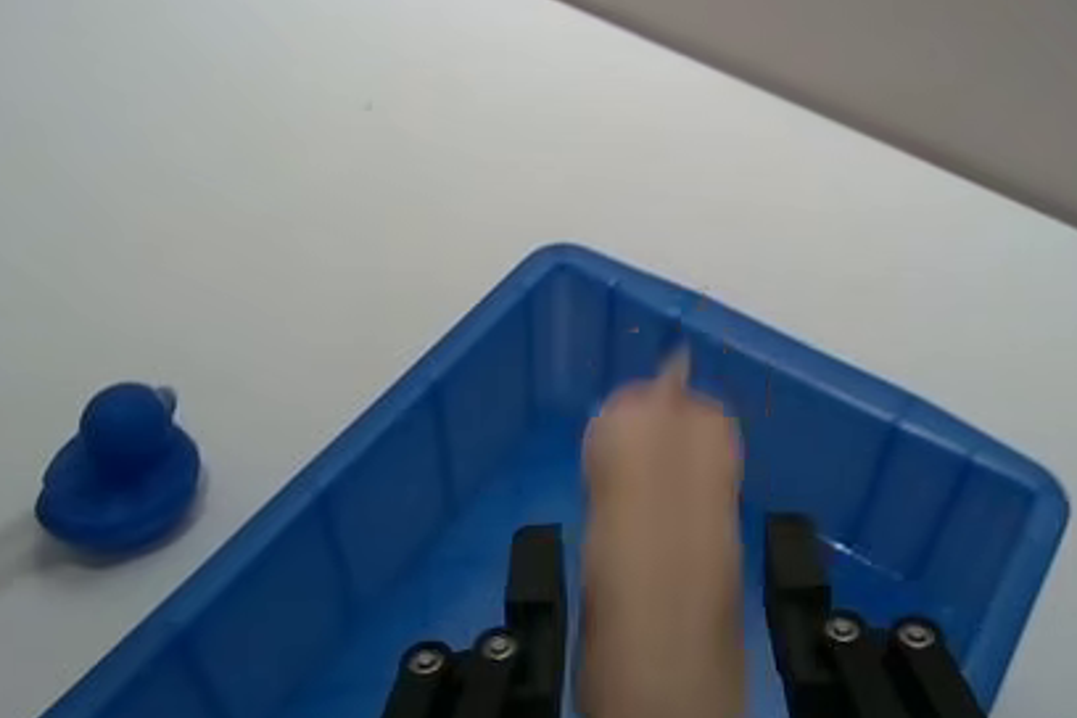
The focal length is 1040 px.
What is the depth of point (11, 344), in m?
0.396
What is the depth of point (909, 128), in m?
0.505
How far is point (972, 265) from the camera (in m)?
0.451
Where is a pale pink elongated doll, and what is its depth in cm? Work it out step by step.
Pixel: (661, 463)
Edge pixels: (582, 564), (740, 564)
Apparent span = 740 - 582 = 158 px
Actual span ≈ 2.6 cm
Depth = focal length · actual span / apparent span = 1040 · 2.6 / 158 = 17.1 cm
